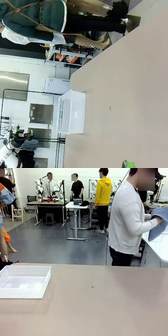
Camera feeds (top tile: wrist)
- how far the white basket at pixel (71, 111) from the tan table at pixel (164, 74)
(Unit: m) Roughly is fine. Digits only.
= 0.57
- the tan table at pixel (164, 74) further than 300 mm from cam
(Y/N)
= Y
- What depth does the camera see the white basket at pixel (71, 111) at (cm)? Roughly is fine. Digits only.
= 96
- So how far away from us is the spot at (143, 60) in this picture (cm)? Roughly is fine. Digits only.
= 57
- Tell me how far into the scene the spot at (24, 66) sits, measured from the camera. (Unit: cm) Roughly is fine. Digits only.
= 425
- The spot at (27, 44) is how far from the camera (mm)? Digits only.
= 4331
